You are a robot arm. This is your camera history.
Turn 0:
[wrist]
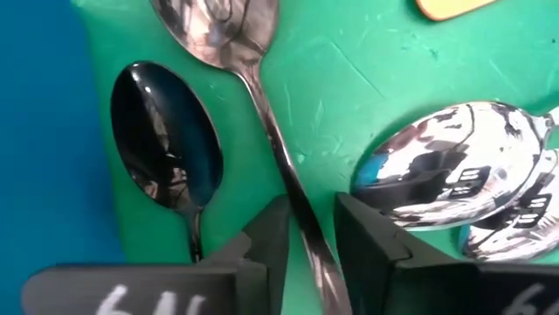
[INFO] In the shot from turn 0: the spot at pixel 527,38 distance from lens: 10 centimeters
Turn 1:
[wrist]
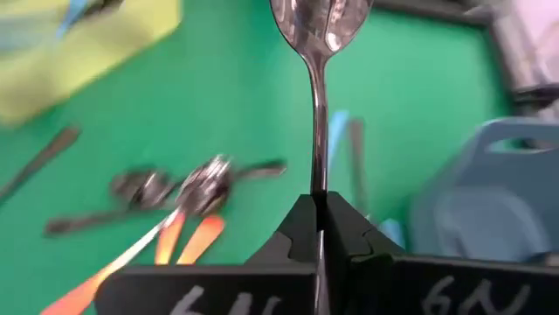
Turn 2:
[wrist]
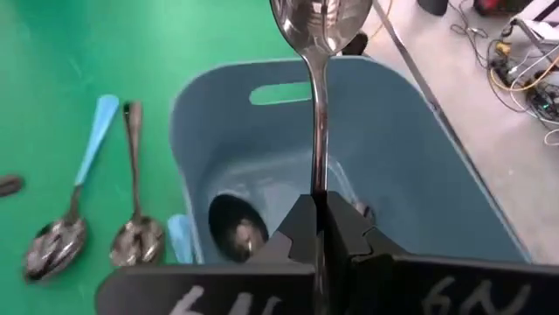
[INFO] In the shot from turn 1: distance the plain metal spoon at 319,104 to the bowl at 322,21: 3 centimeters
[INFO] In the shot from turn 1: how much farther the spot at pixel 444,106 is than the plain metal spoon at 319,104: 28 centimeters
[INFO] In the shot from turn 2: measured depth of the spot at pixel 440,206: 22 centimeters
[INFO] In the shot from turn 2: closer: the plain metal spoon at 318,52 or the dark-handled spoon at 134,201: the plain metal spoon
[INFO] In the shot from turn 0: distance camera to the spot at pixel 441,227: 10 centimeters
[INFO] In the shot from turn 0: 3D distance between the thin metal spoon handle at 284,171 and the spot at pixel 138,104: 5 centimeters
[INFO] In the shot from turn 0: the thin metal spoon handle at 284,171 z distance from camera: 10 centimeters
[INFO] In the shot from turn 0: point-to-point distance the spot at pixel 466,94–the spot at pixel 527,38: 3 centimeters
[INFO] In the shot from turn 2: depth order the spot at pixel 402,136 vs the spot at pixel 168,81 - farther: the spot at pixel 168,81
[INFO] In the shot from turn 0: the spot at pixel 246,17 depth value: 10 centimeters
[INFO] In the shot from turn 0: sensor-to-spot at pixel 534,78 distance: 10 centimeters
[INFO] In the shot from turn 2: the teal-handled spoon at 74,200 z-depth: 23 centimeters
